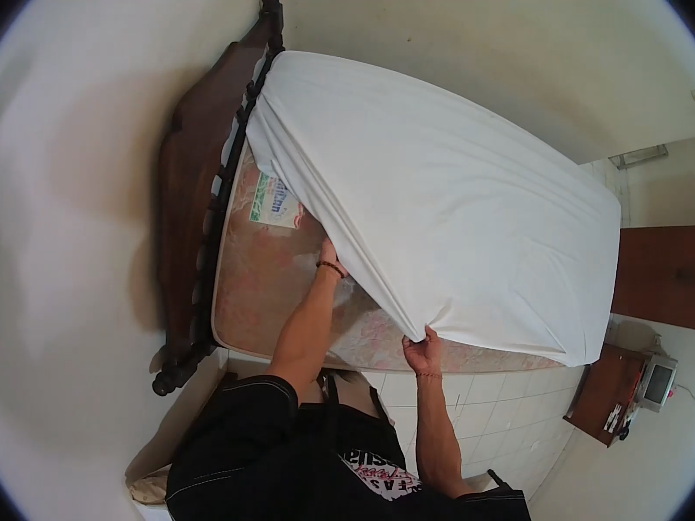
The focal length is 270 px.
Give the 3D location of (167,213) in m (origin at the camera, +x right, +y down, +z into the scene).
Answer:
(-0.327, -0.086, 0.403)

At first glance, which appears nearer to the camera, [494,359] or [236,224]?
[236,224]

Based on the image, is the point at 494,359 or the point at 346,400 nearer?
the point at 346,400

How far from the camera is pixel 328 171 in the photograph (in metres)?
0.641

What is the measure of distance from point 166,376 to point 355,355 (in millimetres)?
523

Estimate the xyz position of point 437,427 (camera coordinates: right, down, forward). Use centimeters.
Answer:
(16.7, 31.0, 40.9)

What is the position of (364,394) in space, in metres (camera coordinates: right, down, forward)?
(0.044, 0.346, 0.629)

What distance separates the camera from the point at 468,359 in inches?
32.65

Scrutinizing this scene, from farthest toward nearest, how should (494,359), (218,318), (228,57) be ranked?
(494,359)
(218,318)
(228,57)

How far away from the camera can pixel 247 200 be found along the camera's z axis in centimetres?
70.2

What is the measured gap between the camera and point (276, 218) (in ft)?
2.338

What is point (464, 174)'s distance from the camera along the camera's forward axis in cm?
73.1

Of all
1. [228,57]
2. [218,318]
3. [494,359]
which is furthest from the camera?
[494,359]

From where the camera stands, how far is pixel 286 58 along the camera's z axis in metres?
0.695

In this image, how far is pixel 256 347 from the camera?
71.3cm

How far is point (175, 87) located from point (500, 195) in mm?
926

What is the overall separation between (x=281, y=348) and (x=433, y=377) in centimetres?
32.0

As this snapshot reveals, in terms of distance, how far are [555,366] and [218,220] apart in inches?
60.68

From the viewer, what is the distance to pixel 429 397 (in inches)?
18.26

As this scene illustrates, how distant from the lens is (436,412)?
1.438 ft

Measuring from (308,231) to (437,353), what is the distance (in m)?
0.459

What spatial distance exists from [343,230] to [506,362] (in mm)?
807

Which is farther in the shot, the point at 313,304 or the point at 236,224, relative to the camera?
the point at 236,224
